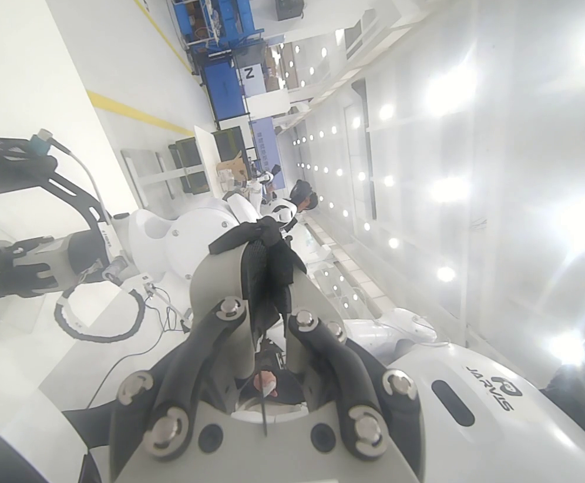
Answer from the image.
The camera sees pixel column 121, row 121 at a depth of 2048 mm.
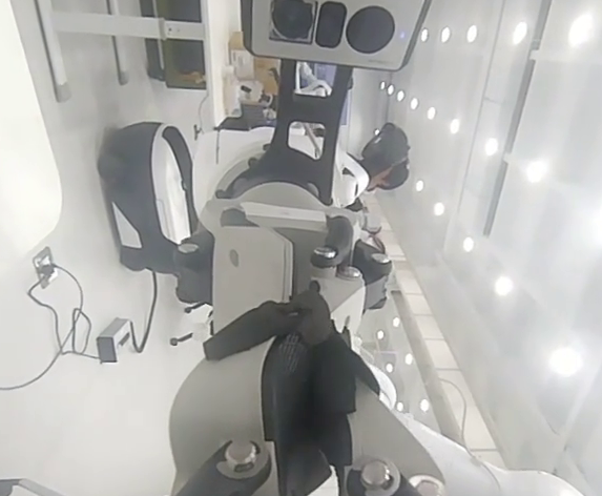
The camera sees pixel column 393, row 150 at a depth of 2504 mm.
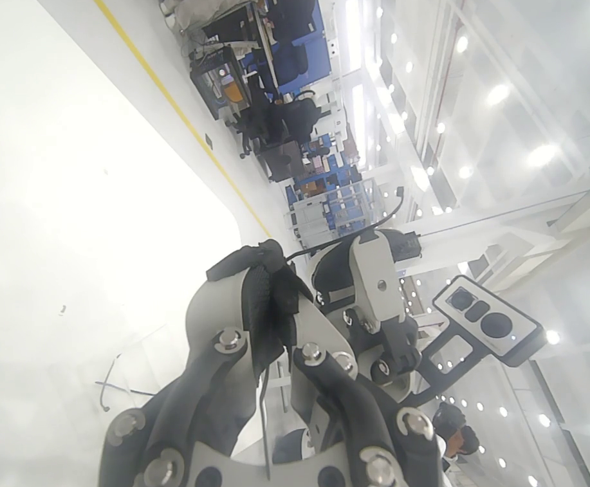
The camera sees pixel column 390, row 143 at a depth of 6548 mm.
